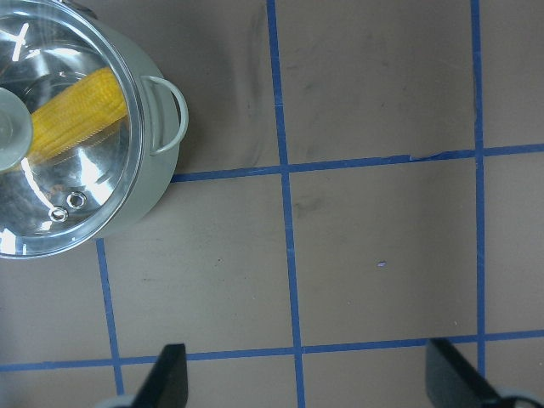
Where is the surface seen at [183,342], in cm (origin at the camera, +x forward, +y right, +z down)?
(52.2, -12.5, 18.8)

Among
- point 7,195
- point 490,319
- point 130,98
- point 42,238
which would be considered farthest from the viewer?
point 490,319

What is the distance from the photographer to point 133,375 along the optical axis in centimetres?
53.0

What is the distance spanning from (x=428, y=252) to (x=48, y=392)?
545 mm

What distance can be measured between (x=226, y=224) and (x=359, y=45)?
27.0cm

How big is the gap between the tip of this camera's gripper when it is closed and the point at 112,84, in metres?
0.34

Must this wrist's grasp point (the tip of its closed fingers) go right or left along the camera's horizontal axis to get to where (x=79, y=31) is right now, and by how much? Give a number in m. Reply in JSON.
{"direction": "left", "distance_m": 0.187}

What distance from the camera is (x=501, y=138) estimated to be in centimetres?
47.3

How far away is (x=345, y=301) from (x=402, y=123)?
23.4 cm

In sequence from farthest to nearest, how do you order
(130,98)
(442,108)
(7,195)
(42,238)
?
(442,108) > (7,195) > (42,238) > (130,98)

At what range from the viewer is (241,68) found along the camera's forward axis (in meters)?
0.47

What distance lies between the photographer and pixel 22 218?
1.367 ft

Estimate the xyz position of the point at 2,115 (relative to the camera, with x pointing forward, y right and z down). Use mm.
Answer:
(312, -219, -69)

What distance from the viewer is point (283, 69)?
470 millimetres

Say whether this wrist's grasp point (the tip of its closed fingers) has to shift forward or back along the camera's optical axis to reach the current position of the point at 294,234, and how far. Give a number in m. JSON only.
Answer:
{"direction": "forward", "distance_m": 0.338}

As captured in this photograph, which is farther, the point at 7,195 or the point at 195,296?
the point at 195,296

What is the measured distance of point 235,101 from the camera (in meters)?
0.48

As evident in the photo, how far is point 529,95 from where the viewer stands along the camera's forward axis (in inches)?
18.32

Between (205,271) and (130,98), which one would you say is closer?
(130,98)

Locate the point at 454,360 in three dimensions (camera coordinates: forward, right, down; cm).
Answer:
(12.6, 5.7, 5.1)

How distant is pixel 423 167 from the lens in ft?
1.58

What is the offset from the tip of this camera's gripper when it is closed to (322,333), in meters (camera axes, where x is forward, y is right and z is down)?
(0.354, 0.049, 0.113)

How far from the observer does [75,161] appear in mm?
434

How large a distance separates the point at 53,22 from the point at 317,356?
47.6cm

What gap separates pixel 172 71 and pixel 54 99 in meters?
0.14

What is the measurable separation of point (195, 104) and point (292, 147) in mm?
130

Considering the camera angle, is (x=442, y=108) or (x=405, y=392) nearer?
(x=442, y=108)
